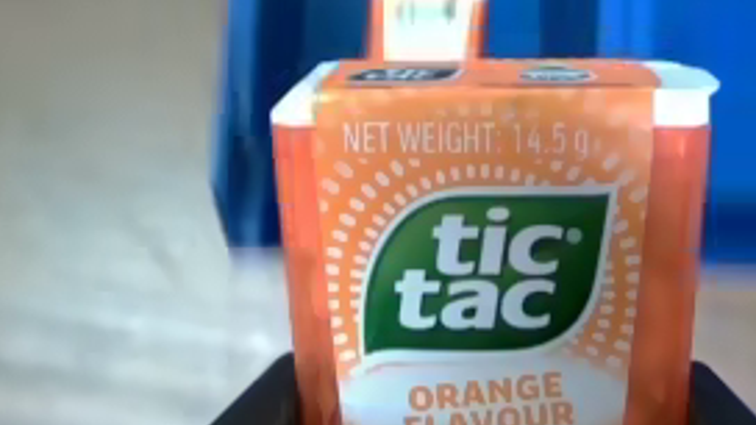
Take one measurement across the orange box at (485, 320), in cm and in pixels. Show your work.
Actual span: about 3.5 cm
Opposite edges: (293, 320), (690, 320)
Apparent span = 690 - 293 = 397 px
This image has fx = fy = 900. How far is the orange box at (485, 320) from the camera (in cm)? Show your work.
Distance from the camera = focal length * actual span / apparent span = 900 * 3.5 / 397 = 7.9 cm
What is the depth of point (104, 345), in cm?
27.4
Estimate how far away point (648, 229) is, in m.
0.08
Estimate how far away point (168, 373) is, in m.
0.28
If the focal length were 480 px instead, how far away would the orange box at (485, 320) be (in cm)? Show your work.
Distance from the camera = focal length * actual span / apparent span = 480 * 3.5 / 397 = 4.2 cm
